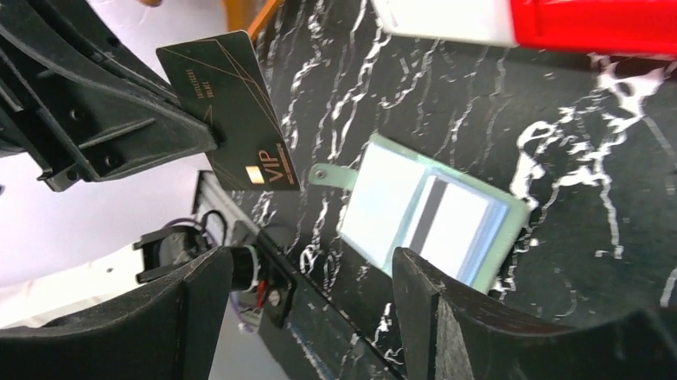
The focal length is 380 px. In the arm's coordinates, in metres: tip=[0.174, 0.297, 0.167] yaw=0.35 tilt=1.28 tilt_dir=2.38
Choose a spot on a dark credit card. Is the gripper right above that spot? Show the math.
Dark credit card: pixel (210, 65)
Where the gripper would land: (513, 260)
Error right in the image ≈ -0.036 m
Error up in the image ≈ 0.089 m
Image right, in the arm's axes = (cos(yaw), sin(yaw)) = (cos(0.35), sin(0.35)) = (0.939, 0.343)
Image up, in the arm's axes = (-sin(yaw), cos(yaw)) = (-0.343, 0.939)
Move = error right × image right + error up × image up = -0.036 × (0.939, 0.343) + 0.089 × (-0.343, 0.939) = (-0.064, 0.071) m
Goal = tip + move = (0.174, 0.297) + (-0.064, 0.071) = (0.110, 0.368) m
Distance to move = √((-0.064)² + 0.071²) = 0.096 m
Lined up (within 0.02 m)? 0.096 ≥ 0.02, so no
